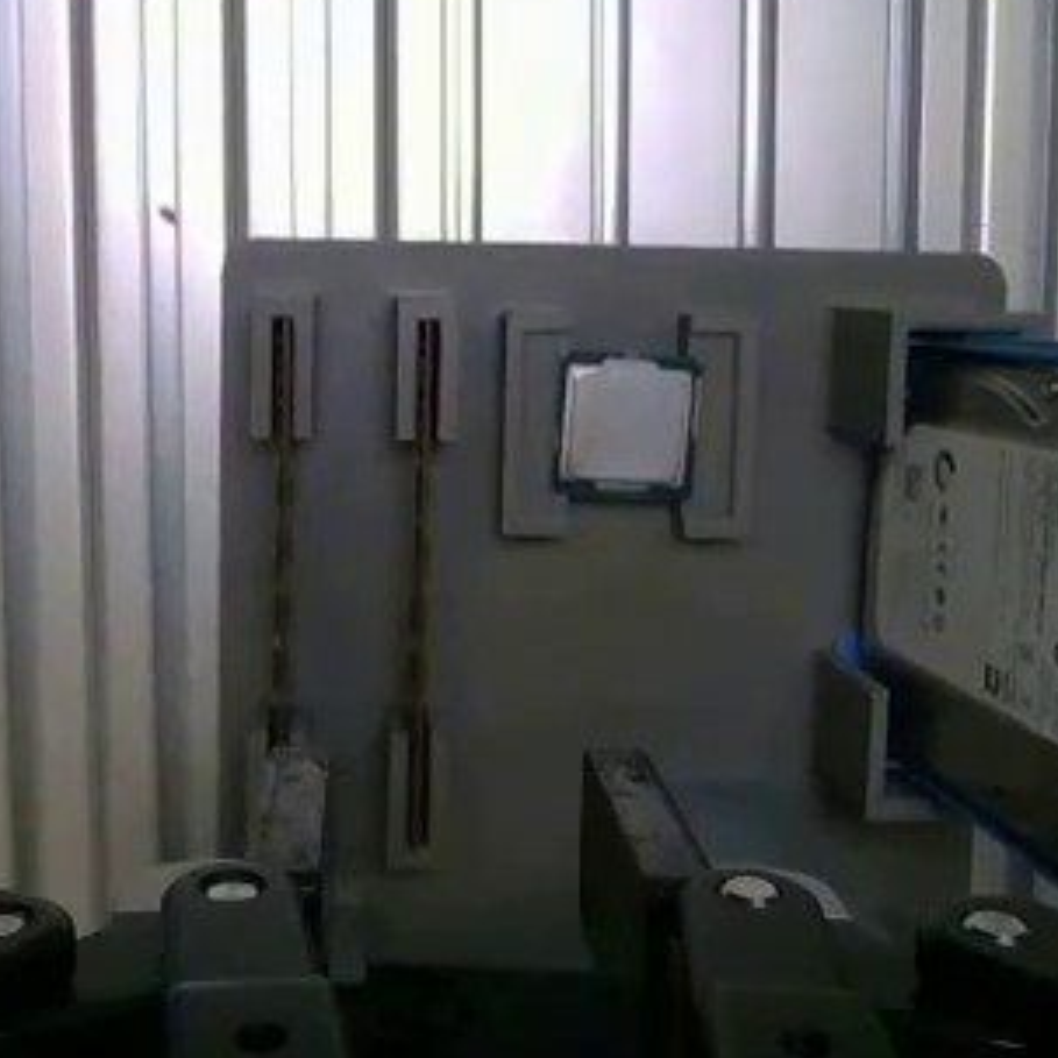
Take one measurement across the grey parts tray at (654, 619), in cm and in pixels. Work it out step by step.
Physical size ≈ 16.9 cm
Edge pixels: (224, 593), (856, 602)
Size in pixels = sqrt((856 - 224)^2 + (602 - 593)^2) = 632 px
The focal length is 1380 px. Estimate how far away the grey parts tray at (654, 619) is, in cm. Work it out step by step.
Depth = focal length * physical size / size in pixels = 1380 * 16.9 / 632 = 36.9 cm
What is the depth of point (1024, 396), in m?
0.29
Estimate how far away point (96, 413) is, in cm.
37.0
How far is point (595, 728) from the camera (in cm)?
37.1
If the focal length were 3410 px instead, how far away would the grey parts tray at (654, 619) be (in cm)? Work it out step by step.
Depth = focal length * physical size / size in pixels = 3410 * 16.9 / 632 = 91.2 cm
